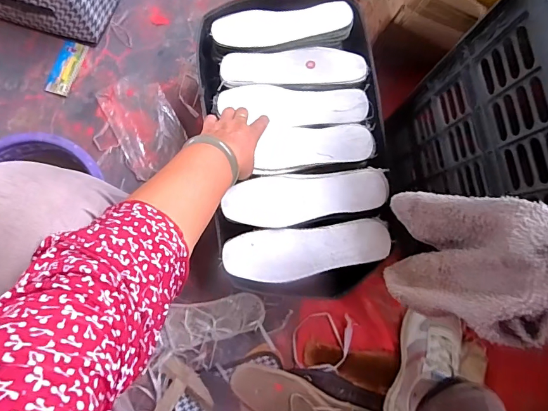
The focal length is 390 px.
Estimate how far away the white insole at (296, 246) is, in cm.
55.4
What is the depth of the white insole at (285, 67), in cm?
64.1
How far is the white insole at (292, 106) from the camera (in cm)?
63.0
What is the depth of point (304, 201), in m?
0.558
